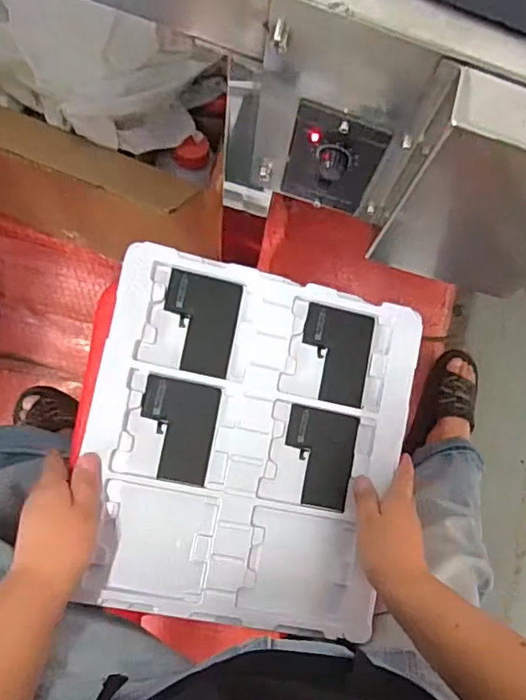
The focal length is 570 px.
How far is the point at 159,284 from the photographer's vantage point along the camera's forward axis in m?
0.545

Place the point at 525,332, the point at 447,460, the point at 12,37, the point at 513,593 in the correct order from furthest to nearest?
the point at 525,332, the point at 513,593, the point at 447,460, the point at 12,37

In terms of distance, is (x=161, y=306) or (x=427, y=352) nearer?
(x=161, y=306)

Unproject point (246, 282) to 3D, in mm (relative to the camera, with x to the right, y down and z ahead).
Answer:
(-13, -58, 552)

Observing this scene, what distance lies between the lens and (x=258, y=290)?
1.804 feet

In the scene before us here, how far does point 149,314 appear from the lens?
0.536m

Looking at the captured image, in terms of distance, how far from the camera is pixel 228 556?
0.485 metres

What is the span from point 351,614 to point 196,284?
33.5 centimetres

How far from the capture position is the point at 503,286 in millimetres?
1120

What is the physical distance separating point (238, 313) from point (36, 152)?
0.352 m

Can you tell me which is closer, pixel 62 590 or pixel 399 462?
pixel 62 590

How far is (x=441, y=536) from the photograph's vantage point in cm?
60.2

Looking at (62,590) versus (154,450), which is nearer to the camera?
(62,590)

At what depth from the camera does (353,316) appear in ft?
1.822

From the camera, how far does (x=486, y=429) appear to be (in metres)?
1.043

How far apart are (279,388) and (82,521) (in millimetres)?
203

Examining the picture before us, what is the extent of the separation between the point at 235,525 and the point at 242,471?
4.9cm

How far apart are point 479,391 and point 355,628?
688mm

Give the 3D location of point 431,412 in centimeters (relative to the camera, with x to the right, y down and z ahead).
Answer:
(31.3, 11.7, 102.1)

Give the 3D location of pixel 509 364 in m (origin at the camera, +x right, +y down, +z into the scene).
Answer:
(0.485, 0.030, 1.084)

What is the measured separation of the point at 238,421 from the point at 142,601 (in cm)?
17.9

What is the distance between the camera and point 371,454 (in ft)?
1.706

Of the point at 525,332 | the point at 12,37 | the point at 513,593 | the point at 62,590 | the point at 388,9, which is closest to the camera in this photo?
the point at 388,9
